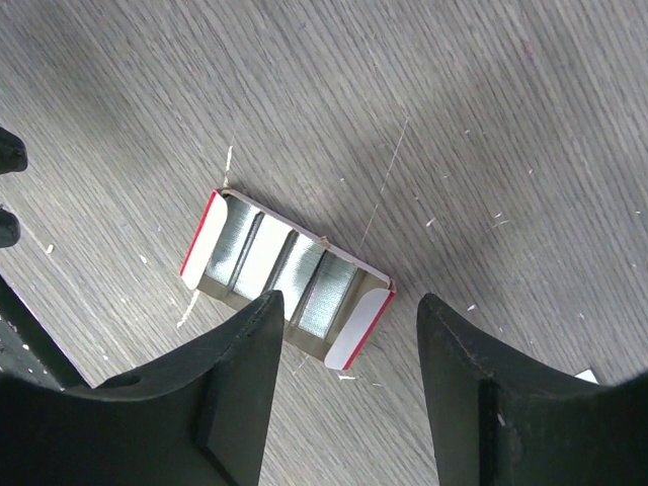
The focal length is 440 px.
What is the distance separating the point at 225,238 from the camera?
0.160 m

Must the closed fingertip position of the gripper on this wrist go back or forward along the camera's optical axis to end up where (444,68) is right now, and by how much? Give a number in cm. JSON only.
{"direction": "back", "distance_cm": 1.8}

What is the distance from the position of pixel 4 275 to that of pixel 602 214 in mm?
239

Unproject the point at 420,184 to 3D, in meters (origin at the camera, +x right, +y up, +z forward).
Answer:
(0.032, 0.019, 0.144)

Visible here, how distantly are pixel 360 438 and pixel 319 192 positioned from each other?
10.6 centimetres

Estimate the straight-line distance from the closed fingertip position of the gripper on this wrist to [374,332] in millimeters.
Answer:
25

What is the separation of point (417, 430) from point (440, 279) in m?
0.067

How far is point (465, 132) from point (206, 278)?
0.348ft

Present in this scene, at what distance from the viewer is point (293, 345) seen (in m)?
0.177

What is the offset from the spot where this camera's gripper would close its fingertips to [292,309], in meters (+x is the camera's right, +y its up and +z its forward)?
(-0.020, -0.005, 0.014)

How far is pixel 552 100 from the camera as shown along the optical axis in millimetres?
126

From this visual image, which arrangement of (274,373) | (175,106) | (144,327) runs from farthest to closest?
(144,327) → (175,106) → (274,373)

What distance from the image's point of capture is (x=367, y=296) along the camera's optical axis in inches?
6.05

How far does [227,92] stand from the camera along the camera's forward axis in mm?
150

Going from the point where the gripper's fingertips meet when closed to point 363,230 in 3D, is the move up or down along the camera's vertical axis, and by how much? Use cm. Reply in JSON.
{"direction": "up", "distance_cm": 2.4}

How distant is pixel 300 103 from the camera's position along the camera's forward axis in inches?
5.71

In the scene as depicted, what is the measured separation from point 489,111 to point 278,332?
0.312ft

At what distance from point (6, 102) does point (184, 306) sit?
0.101 m

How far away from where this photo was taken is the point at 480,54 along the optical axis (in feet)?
0.418

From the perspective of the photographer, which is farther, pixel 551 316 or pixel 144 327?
pixel 144 327

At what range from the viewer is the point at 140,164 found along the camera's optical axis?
167 millimetres

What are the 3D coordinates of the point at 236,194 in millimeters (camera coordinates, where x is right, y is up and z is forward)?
(-30, 17, 157)

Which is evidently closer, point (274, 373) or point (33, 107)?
point (274, 373)

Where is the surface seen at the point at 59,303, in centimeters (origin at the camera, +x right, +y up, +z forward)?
(-11.5, -2.6, 19.8)

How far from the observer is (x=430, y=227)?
14.7 centimetres

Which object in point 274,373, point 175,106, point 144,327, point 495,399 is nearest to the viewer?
point 495,399

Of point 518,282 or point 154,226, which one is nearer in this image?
point 518,282
